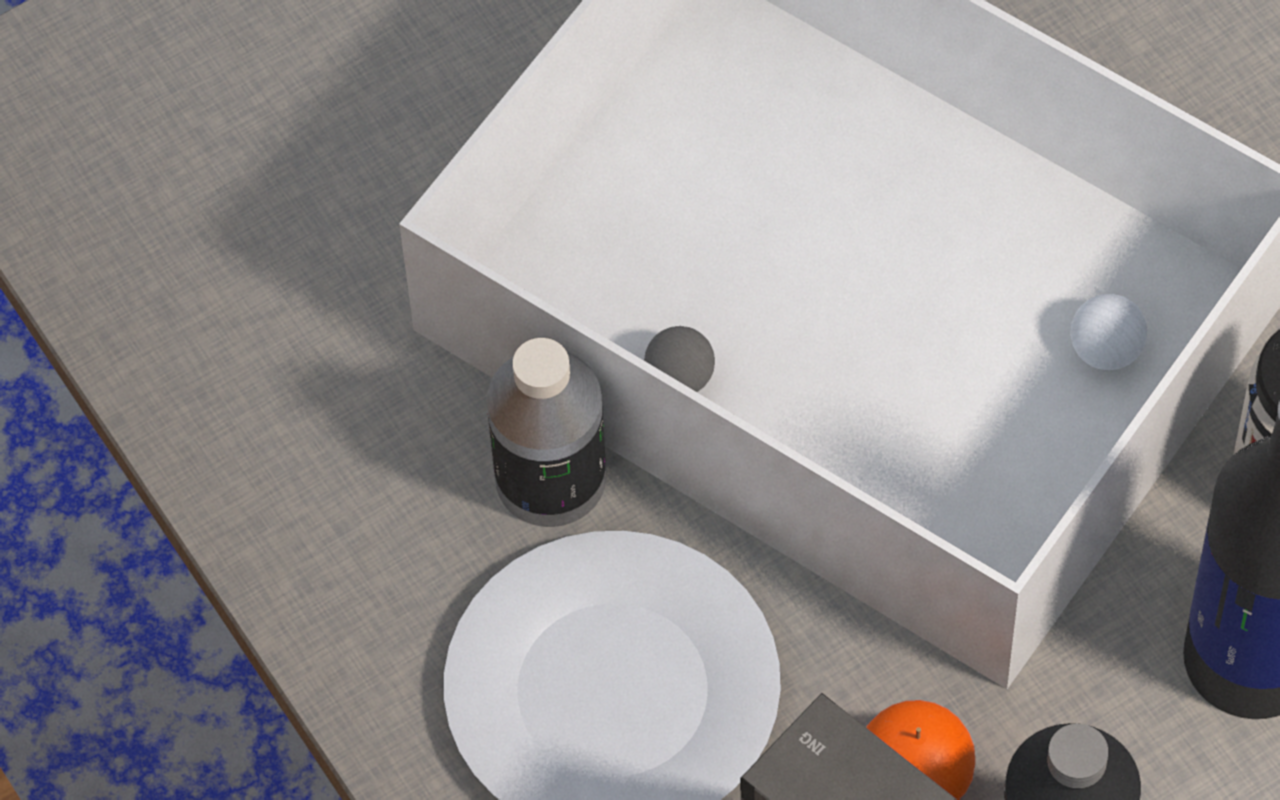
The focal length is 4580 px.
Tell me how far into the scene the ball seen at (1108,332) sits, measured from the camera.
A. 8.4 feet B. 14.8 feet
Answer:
A. 8.4 feet
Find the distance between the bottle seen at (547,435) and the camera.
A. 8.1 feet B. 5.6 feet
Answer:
A. 8.1 feet
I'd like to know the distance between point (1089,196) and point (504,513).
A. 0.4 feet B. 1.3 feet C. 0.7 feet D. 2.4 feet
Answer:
B. 1.3 feet
